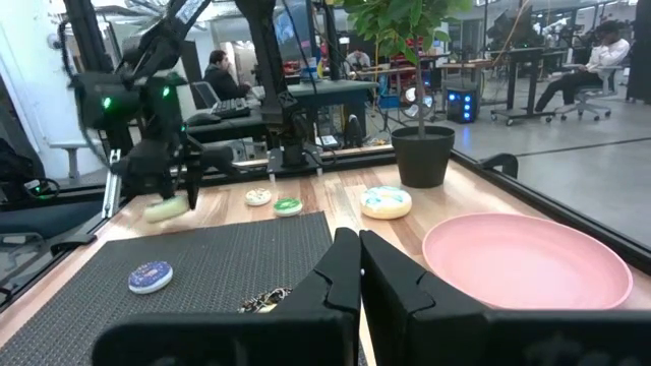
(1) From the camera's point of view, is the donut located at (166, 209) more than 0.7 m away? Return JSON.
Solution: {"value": false}
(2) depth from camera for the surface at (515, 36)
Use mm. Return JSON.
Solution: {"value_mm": 3638}
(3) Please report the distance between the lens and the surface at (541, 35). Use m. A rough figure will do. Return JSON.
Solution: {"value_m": 3.58}
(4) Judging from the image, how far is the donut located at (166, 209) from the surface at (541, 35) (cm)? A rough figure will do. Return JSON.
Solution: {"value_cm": 435}
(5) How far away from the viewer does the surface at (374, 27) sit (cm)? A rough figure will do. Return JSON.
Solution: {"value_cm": 54}
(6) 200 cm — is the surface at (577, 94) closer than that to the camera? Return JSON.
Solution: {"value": false}
